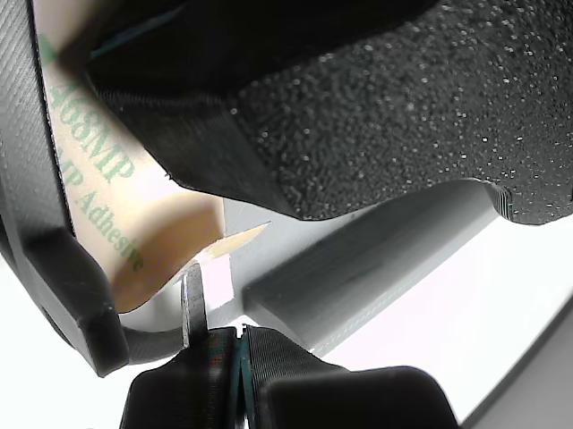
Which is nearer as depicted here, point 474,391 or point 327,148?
point 327,148

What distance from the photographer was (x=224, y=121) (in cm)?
6.6

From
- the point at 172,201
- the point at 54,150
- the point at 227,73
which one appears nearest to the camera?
the point at 227,73

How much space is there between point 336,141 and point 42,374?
0.14 meters

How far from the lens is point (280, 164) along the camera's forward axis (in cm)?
7.3

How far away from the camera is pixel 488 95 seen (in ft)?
0.23

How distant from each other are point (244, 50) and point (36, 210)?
46mm

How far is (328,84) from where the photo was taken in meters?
0.06

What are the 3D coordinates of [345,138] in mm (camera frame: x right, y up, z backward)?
(6, 10, -71)

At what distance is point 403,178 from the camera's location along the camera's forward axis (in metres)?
0.08

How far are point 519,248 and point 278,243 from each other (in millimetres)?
369

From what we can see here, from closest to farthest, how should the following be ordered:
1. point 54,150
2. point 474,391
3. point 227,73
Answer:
1. point 227,73
2. point 54,150
3. point 474,391

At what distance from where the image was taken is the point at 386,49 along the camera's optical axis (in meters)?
0.06

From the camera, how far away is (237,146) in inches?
2.76

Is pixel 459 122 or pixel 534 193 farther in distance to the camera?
pixel 534 193

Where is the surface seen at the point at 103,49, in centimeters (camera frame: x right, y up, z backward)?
(-2.5, 2.3, -7.3)

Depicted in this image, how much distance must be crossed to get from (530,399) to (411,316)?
45.2cm

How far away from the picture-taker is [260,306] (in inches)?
5.26

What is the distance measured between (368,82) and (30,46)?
4.7 centimetres

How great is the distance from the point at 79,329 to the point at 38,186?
2.4 cm

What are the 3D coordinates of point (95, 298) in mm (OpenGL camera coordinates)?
(-27, -9, -80)

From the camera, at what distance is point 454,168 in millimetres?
81
